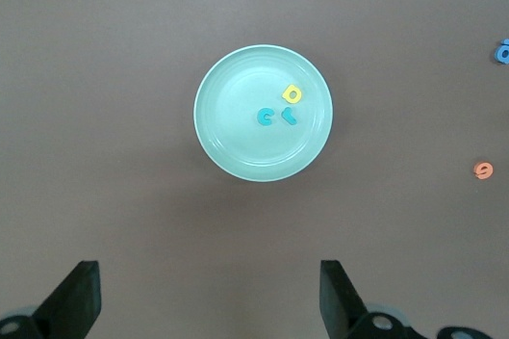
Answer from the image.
what's the forward distance to the pale mint-green plate at (268, 144) from the fingertips along the approach axis
Reply in plain English.
Answer: In the gripper's forward direction, the gap from the tips to the pale mint-green plate at (268, 144) measures 395 mm.
am i left of the pale mint-green plate at (268, 144)
Write 1 for yes and 0 for no.
Answer: 1
how far up or down should you move the gripper, in its own frame, to line up on the pale mint-green plate at (268, 144)? Reply in plain English.
Answer: In tool coordinates, the vertical delta from the gripper's pointing axis to the pale mint-green plate at (268, 144) is 2 mm up.
